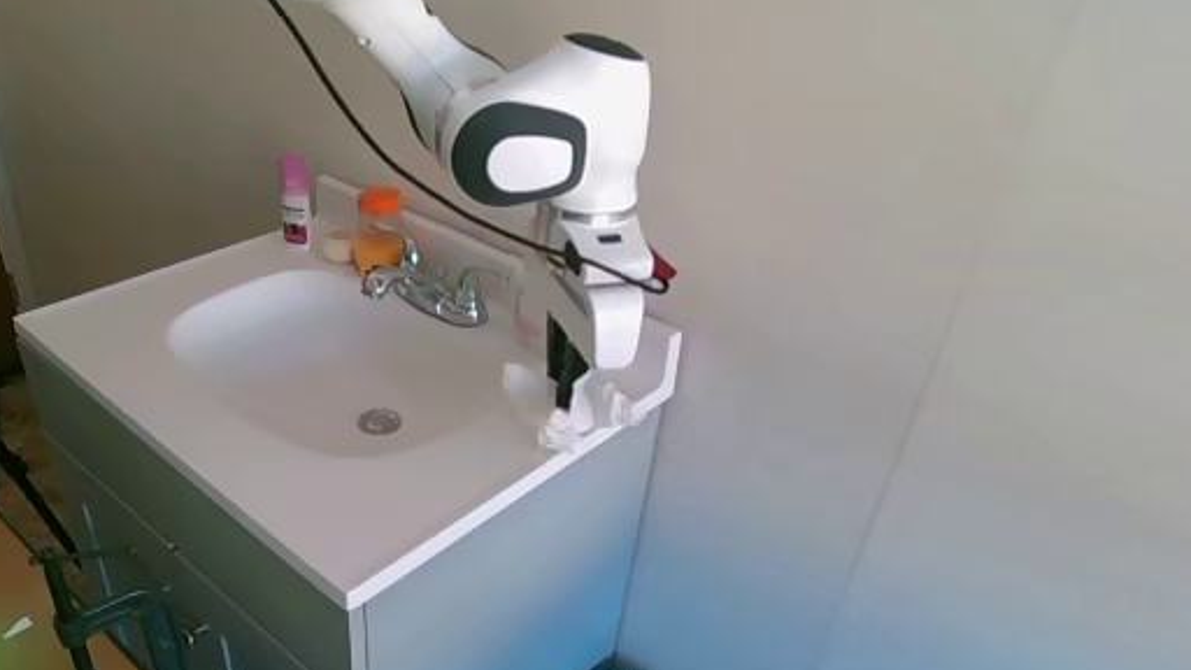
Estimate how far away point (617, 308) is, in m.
0.763
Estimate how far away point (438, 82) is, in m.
0.763
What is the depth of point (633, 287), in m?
0.767
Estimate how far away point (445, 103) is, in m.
0.735
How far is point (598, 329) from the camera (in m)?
0.766
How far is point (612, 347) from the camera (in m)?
0.778
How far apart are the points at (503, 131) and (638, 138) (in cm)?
12.4
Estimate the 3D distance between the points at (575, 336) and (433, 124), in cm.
21.9
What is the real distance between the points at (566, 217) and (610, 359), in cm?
12.6
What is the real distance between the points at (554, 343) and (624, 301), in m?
0.145
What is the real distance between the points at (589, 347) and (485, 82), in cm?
23.3
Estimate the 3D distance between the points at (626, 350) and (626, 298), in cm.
4.6
